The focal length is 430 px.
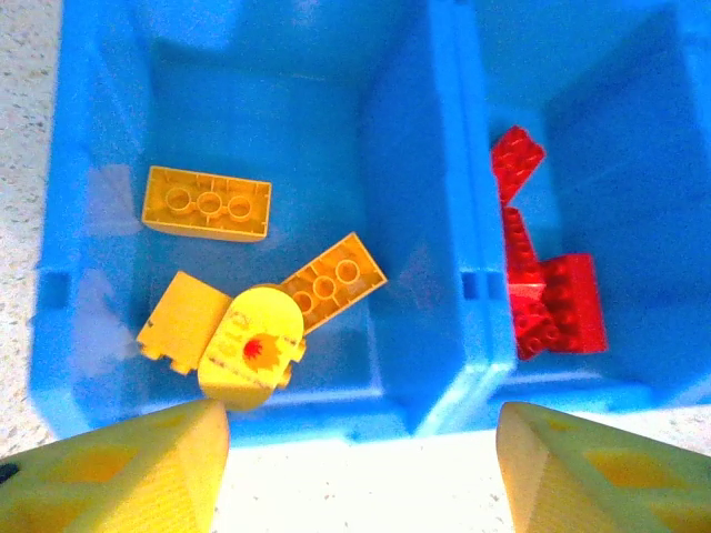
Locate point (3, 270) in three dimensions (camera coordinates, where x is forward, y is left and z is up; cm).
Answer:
(22.4, 18.4, -0.2)

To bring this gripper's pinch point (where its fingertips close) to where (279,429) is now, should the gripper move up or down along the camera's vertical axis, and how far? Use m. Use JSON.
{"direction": "down", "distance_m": 0.039}

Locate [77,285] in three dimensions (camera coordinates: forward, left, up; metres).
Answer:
(0.137, 0.089, -0.006)

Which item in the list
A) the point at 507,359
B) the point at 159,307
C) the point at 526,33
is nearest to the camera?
the point at 507,359

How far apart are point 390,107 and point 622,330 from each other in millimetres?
200

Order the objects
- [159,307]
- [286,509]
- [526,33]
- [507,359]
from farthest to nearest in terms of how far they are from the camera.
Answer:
1. [526,33]
2. [286,509]
3. [159,307]
4. [507,359]

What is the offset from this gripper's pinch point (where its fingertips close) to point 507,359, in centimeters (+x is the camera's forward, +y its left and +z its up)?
(7.3, -5.7, -0.2)

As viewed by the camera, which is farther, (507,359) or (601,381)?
(601,381)

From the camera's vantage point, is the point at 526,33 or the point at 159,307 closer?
the point at 159,307

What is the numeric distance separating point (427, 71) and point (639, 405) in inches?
8.65

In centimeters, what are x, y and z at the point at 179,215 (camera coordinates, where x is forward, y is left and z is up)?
(23.2, 9.5, 2.7)

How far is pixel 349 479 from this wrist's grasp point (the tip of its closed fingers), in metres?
0.181

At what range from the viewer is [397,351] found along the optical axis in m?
0.228

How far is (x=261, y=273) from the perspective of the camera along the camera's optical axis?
253 mm

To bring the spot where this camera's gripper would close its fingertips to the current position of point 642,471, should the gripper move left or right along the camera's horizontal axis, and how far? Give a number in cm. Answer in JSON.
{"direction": "right", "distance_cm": 4.4}

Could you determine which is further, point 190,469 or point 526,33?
point 526,33

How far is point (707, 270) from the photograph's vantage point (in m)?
0.223

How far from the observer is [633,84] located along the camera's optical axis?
0.873ft

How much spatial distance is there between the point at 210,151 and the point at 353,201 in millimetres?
92

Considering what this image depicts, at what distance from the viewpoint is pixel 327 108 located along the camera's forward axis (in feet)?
0.927

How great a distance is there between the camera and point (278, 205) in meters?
0.262

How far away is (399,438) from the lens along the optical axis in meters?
0.207

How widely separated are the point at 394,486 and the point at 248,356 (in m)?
0.124

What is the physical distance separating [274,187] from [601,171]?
0.708ft

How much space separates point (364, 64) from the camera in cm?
27.5

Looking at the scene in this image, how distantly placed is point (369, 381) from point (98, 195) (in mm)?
172

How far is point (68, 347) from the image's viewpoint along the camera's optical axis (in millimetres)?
130
